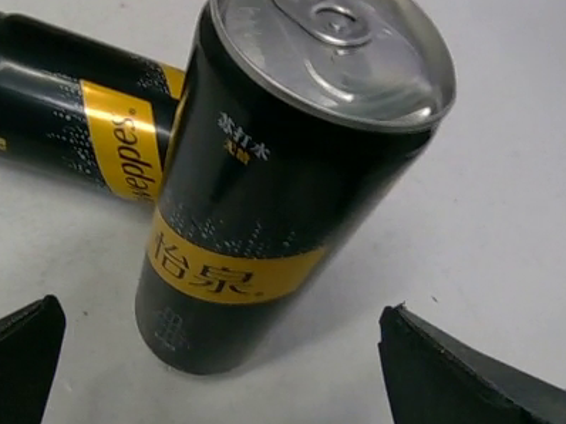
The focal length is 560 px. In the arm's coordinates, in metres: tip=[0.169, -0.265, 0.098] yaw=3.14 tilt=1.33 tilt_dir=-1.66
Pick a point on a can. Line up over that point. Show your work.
Can: pixel (320, 88)
Where the gripper would land: (168, 370)
Offset right in the picture ≈ 0.001 m
Offset up in the picture ≈ 0.025 m
Picture right, in the arm's axes = (cos(yaw), sin(yaw)) = (cos(3.14), sin(3.14)) = (-1.000, 0.002)
Picture up, in the arm's axes = (-sin(yaw), cos(yaw)) = (-0.002, -1.000)
Move = offset right · picture right + offset up · picture up = 0.001 · (-1.000, 0.002) + 0.025 · (-0.002, -1.000) = (-0.001, -0.025) m
Goal = tip + move = (0.169, -0.265) + (-0.001, -0.025) = (0.168, -0.290) m
Distance to move = √((-0.001)² + (-0.025)²) = 0.025 m
Lined up to begin with (within 0.02 m)? 0.025 ≥ 0.02, so no
